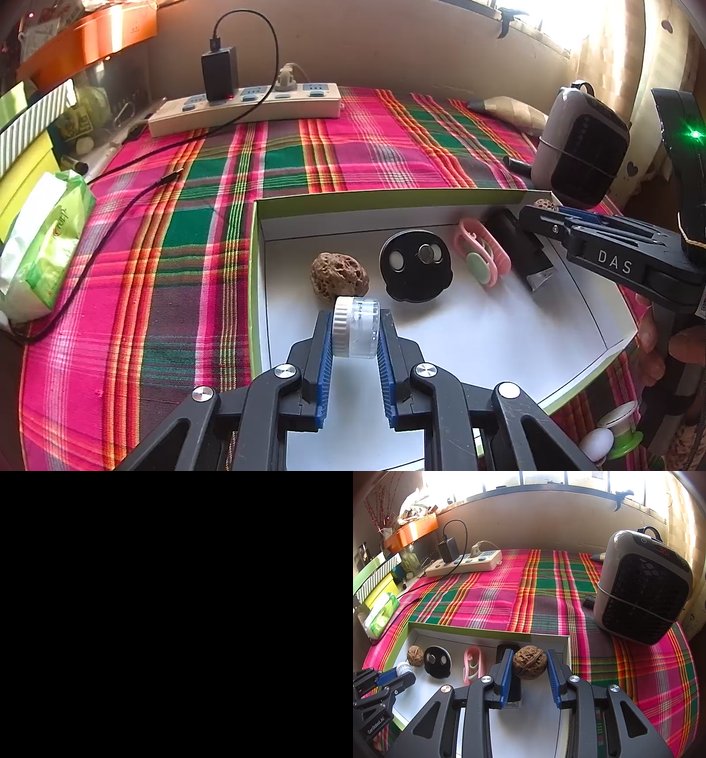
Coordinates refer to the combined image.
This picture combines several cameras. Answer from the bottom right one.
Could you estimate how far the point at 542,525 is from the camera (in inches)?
14.43

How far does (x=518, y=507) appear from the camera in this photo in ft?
1.09

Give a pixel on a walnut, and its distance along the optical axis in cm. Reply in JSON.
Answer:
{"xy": [530, 662], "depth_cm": 10.4}

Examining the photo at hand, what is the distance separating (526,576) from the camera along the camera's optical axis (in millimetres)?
272

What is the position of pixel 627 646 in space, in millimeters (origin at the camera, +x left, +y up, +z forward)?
(-136, -38, 148)

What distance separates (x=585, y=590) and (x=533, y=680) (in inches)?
7.23

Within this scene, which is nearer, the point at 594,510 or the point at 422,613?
the point at 422,613

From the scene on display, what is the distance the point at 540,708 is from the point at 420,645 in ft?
0.67

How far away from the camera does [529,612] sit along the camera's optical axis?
0.20m

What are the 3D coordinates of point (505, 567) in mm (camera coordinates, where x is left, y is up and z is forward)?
(56, 126, 309)

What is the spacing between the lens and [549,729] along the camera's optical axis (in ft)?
0.32

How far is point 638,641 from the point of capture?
13.5 centimetres

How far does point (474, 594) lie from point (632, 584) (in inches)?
9.74

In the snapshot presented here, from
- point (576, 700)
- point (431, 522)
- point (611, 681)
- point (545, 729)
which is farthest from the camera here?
point (431, 522)

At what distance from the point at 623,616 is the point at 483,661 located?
16.6cm

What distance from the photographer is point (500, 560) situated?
331mm

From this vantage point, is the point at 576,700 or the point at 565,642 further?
the point at 565,642

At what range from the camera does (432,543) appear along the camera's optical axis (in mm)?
406
